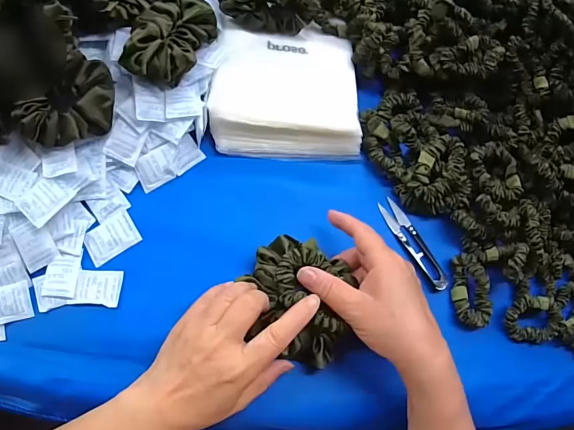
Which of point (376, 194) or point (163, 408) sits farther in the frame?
point (376, 194)

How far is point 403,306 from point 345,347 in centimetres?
8.2

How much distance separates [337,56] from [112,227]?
295mm

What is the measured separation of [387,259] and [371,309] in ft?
0.139

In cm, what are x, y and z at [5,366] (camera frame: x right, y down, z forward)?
(-24.9, 12.8, 28.3)

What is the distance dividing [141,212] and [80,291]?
0.091 meters

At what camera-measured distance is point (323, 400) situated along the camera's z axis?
34.2cm

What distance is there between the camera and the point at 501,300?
0.380 m

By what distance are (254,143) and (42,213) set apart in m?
0.204

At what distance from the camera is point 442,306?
377 millimetres

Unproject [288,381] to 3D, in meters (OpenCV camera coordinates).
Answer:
(0.002, 0.140, 0.327)

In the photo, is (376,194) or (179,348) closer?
(179,348)

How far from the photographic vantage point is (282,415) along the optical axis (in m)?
0.332

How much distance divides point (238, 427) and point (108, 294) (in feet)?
0.533

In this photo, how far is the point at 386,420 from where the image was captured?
0.365 m

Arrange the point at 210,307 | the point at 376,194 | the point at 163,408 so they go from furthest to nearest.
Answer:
the point at 376,194 > the point at 210,307 > the point at 163,408

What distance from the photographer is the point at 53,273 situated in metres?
0.313

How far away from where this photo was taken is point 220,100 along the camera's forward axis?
380 millimetres

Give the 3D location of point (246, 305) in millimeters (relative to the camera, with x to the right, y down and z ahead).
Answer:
(-29, 64, 285)

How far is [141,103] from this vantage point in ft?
1.134

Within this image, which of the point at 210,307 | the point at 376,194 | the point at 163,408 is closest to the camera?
the point at 163,408

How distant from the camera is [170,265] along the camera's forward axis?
0.344m
